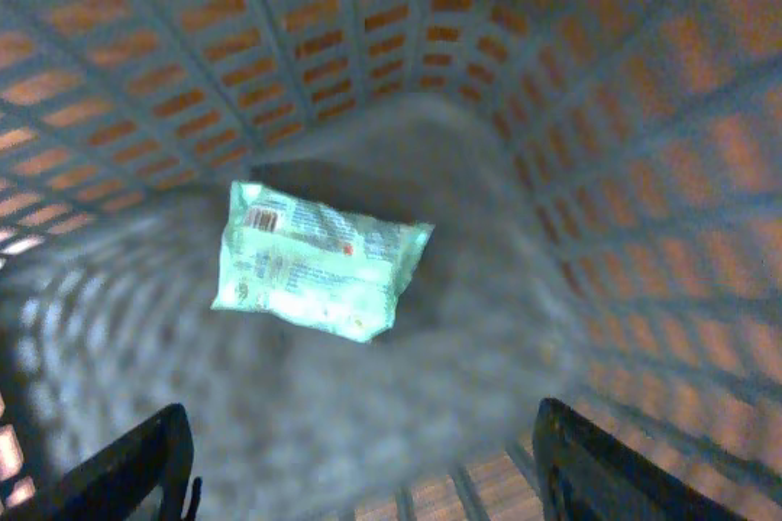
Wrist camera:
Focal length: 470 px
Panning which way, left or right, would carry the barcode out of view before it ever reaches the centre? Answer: Right.
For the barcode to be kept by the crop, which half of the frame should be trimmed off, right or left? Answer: Right.
